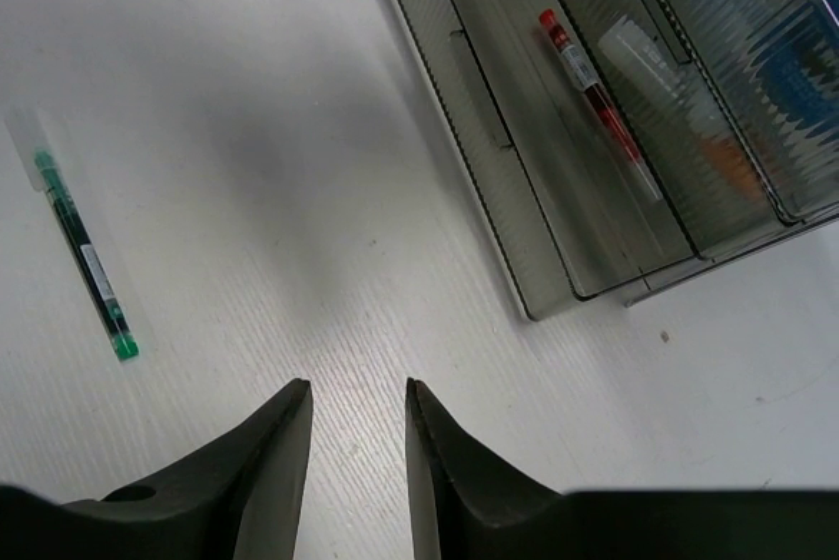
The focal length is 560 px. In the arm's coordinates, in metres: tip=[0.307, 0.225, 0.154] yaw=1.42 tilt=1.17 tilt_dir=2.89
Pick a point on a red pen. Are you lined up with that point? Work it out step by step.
Red pen: at (586, 80)
Going straight down, the gripper lands at: (306, 438)
Offset right in the picture ≈ 0.163 m
Offset up in the picture ≈ 0.223 m
Picture right, in the arm's axes = (cos(yaw), sin(yaw)) = (cos(1.42), sin(1.42)) = (0.150, 0.989)
Picture up, in the arm's axes = (-sin(yaw), cos(yaw)) = (-0.989, 0.150)
Move = offset right × picture right + offset up × picture up = 0.163 × (0.150, 0.989) + 0.223 × (-0.989, 0.150) = (-0.196, 0.195) m
Target = tip + move = (0.307, 0.225) + (-0.196, 0.195) = (0.111, 0.420) m
Length of the move = √((-0.196)² + 0.195²) = 0.276 m
Lined up (within 0.02 m)? 0.276 ≥ 0.02, so no
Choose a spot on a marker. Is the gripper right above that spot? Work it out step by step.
Marker: at (55, 186)
Going straight down, the gripper lands at: (306, 438)
Offset right in the picture ≈ -0.131 m
Offset up in the picture ≈ 0.119 m
Picture right, in the arm's axes = (cos(yaw), sin(yaw)) = (cos(1.42), sin(1.42)) = (0.150, 0.989)
Picture up, in the arm's axes = (-sin(yaw), cos(yaw)) = (-0.989, 0.150)
Move = offset right × picture right + offset up × picture up = -0.131 × (0.150, 0.989) + 0.119 × (-0.989, 0.150) = (-0.137, -0.112) m
Target = tip + move = (0.307, 0.225) + (-0.137, -0.112) = (0.170, 0.113) m
Length of the move = √((-0.137)² + (-0.112)²) = 0.177 m
Lined up (within 0.02 m)? 0.177 ≥ 0.02, so no
